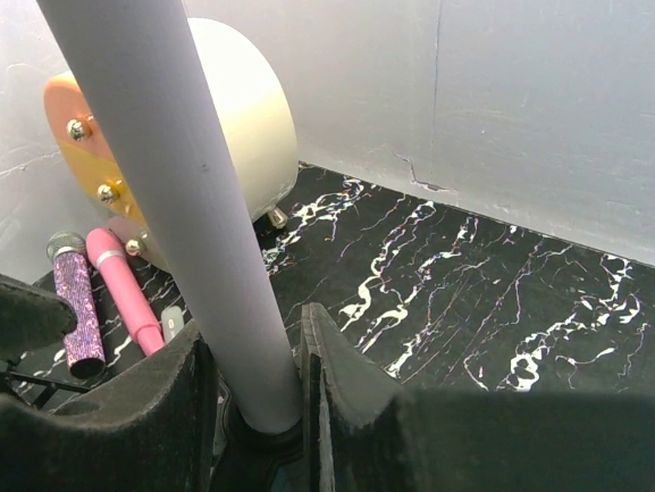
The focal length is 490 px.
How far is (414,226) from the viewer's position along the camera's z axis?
60.4cm

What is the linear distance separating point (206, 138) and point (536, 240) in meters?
0.542

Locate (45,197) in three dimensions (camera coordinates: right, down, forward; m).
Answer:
(-0.382, -0.067, 0.638)

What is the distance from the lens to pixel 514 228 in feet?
1.895

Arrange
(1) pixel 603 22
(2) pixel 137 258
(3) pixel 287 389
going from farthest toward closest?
(2) pixel 137 258
(1) pixel 603 22
(3) pixel 287 389

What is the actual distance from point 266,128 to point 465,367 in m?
0.308

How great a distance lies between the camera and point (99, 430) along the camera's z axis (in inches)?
1.73

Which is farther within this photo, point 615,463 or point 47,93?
point 47,93

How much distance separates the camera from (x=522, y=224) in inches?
22.95

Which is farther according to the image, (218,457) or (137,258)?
(137,258)

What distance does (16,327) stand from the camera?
167 mm

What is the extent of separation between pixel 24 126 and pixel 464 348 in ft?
1.898

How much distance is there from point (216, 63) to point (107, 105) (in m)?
0.450

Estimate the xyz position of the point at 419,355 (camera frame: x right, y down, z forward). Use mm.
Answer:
(85, 102, 468)

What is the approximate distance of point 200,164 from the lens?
3.11 inches

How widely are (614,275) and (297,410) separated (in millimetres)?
484

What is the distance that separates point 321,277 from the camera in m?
0.561

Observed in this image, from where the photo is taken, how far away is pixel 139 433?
56mm

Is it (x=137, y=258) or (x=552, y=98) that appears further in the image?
(x=137, y=258)

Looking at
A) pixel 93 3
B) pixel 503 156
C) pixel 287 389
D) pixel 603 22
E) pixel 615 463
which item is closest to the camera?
pixel 615 463

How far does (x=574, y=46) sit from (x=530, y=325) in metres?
0.257

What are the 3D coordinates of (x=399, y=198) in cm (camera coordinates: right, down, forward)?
(9.1, -6.2, 65.1)

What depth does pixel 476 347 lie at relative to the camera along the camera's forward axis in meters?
0.467
